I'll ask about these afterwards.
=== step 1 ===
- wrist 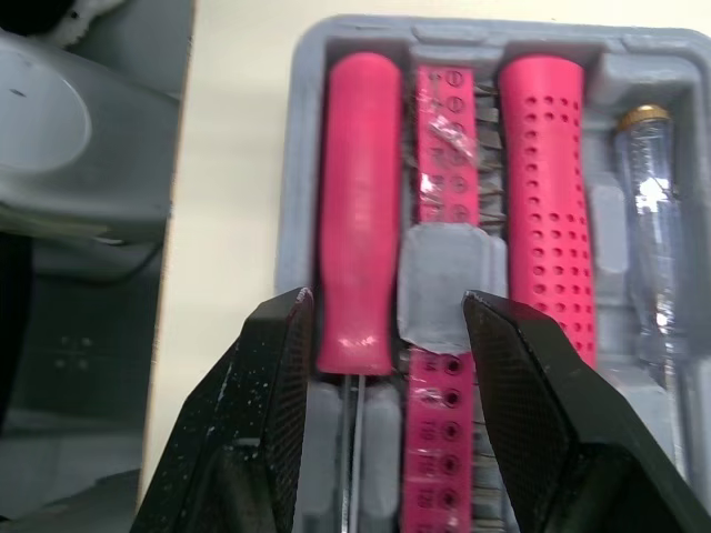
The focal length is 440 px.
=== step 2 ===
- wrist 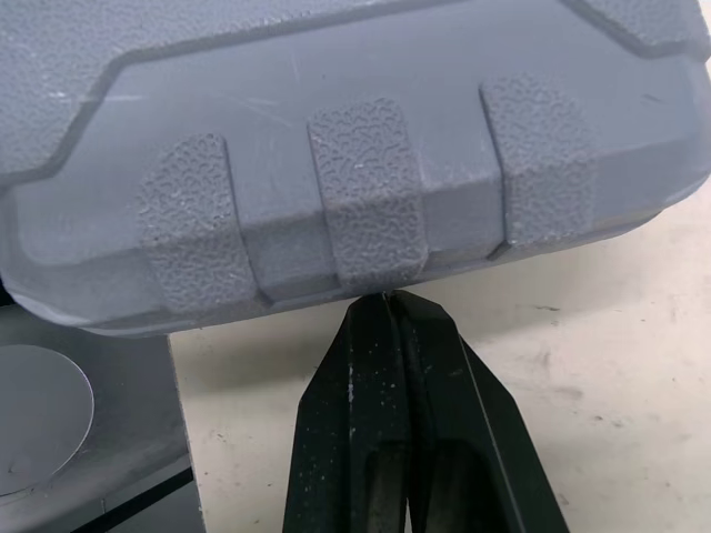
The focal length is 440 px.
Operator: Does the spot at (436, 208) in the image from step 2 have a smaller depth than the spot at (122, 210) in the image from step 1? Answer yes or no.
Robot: yes
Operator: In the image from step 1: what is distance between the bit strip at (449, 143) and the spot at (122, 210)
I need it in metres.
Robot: about 0.198 m
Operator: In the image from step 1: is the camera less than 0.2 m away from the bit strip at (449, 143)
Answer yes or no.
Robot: yes
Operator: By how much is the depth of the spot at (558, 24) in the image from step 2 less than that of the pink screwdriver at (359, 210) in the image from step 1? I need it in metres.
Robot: 0.044 m
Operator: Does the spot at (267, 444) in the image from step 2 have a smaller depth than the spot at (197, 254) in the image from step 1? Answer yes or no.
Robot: yes
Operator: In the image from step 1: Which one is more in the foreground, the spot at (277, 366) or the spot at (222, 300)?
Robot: the spot at (277, 366)
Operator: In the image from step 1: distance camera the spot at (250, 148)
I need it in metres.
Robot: about 0.138 m
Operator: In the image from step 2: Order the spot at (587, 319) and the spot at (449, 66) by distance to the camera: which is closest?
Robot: the spot at (449, 66)
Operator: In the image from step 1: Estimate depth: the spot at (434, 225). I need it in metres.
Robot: about 0.112 m
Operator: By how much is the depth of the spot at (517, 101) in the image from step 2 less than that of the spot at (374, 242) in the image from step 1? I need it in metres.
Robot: 0.045 m
